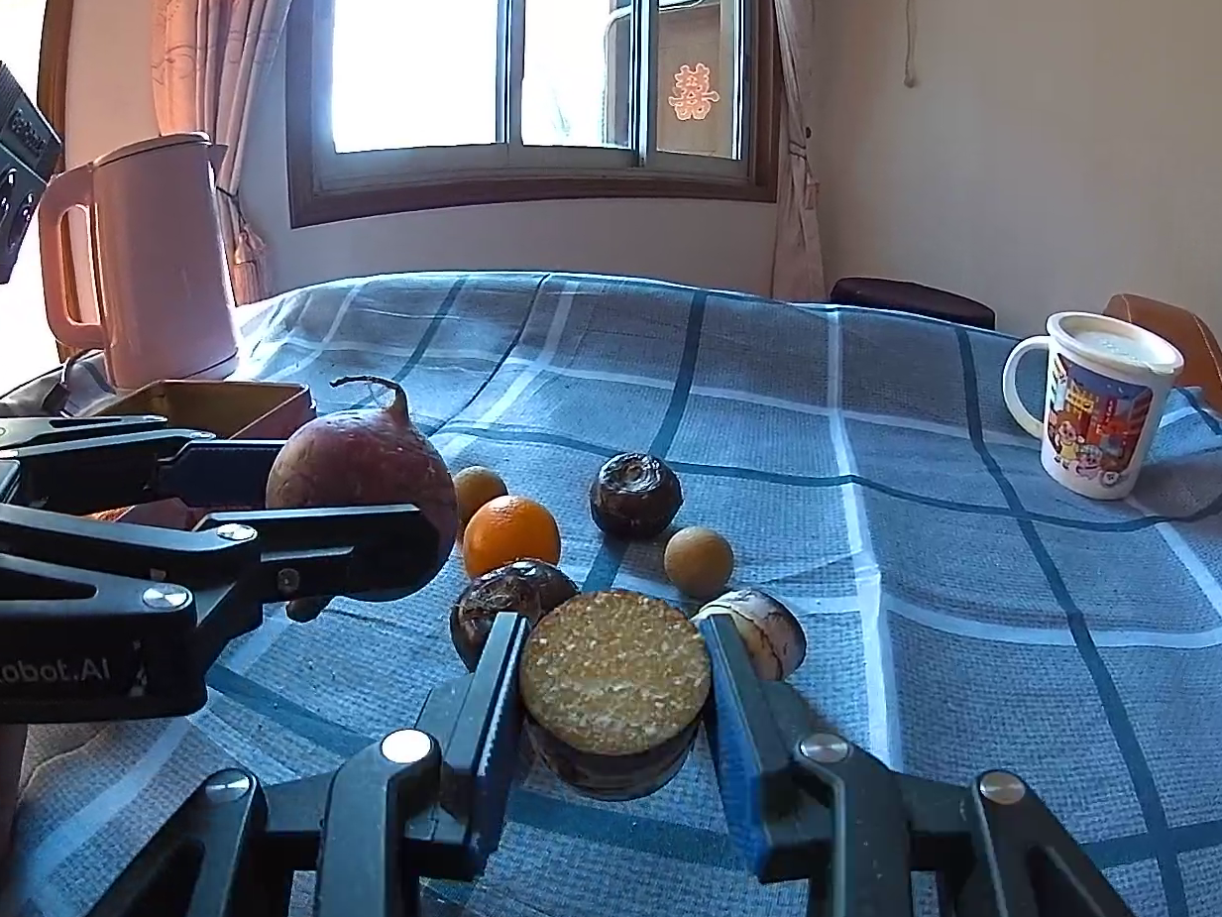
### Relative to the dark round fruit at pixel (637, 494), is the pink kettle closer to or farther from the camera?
farther

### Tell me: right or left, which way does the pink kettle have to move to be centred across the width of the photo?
right

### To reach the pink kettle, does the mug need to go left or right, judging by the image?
left

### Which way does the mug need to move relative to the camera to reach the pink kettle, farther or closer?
farther

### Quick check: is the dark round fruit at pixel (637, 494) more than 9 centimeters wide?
Nope

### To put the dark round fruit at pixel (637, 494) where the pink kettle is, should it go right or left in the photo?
left

